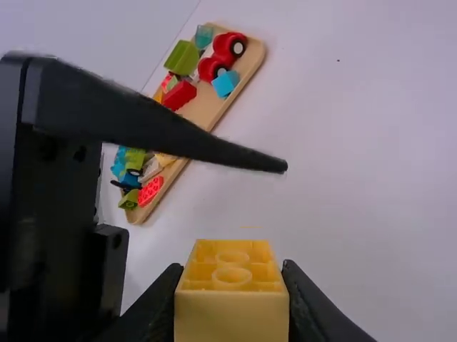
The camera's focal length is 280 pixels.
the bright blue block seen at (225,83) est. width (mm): 43
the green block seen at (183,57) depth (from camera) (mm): 514
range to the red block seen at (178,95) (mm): 518
